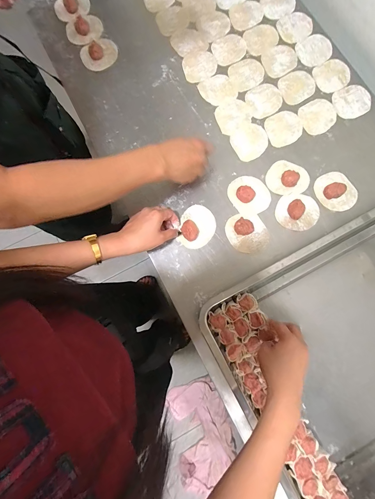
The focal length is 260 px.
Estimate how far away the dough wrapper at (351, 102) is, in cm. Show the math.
Opposite edges: (335, 109), (370, 94)
Actual size ≈ 8.4 cm
Size in the image = √((370 − 335)² + (109 − 94)²) = 38 px
Depth = focal length × actual size ÷ size in the image = 260 × 8.4 ÷ 38 = 57.5 cm
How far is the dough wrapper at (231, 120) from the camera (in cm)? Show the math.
Opposite edges: (218, 125), (248, 106)
Actual size ≈ 7.8 cm
Size in the image = √((248 − 218)² + (125 − 106)²) = 36 px
Depth = focal length × actual size ÷ size in the image = 260 × 7.8 ÷ 36 = 56.3 cm
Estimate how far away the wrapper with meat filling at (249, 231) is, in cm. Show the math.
Opposite edges: (225, 234), (268, 234)
Actual size ≈ 8.5 cm
Size in the image = 268 − 225 = 43 px
Depth = focal length × actual size ÷ size in the image = 260 × 8.5 ÷ 43 = 51.4 cm
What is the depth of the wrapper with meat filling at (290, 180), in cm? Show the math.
Opposite edges: (265, 177), (309, 178)
Actual size ≈ 9.2 cm
Size in the image = √((309 − 265)² + (178 − 177)²) = 44 px
Depth = focal length × actual size ÷ size in the image = 260 × 9.2 ÷ 44 = 54.4 cm
